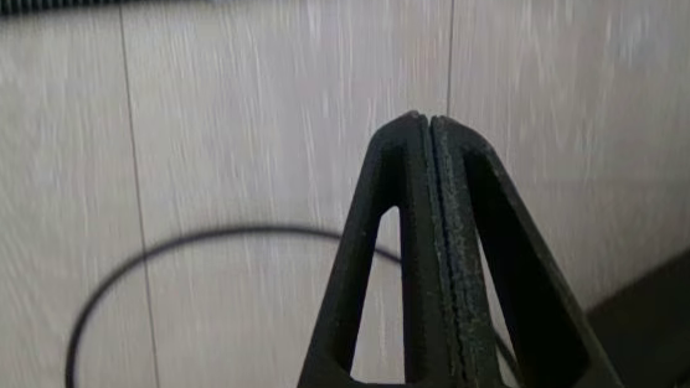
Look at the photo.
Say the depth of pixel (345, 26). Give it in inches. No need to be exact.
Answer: Its depth is about 17 inches.
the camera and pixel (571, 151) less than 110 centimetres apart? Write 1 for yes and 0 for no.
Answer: 1
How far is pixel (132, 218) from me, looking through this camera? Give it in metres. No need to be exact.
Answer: 0.49 metres or so.
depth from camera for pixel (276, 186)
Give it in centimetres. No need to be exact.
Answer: Somewhere near 48 centimetres.
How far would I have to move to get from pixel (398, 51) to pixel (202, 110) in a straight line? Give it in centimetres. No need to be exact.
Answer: Around 12 centimetres, point to point.
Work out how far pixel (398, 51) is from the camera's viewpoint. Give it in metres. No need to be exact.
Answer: Close to 0.45 metres.
